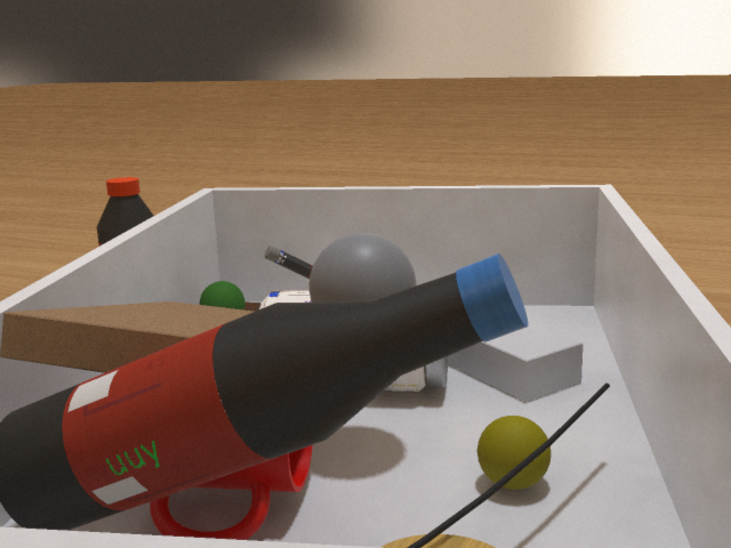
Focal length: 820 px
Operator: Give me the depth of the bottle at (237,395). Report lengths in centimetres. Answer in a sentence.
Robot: The camera depth at the bottle at (237,395) is 31.3 centimeters.
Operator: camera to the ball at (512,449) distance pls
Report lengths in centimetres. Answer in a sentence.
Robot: The ball at (512,449) sits 46.2 centimeters from the camera.
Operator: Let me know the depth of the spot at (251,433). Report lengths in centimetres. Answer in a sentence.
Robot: Measured from the camera, the spot at (251,433) is 31.7 centimeters away.
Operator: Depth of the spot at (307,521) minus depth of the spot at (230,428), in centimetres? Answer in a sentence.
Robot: The additional distance from the camera to the spot at (307,521), beyond the spot at (230,428), is 14.1 centimeters.
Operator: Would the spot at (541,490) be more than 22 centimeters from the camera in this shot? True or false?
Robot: true
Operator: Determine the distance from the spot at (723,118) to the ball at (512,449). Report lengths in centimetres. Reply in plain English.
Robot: Straight-line distance, the spot at (723,118) to the ball at (512,449): 221.2 centimeters.
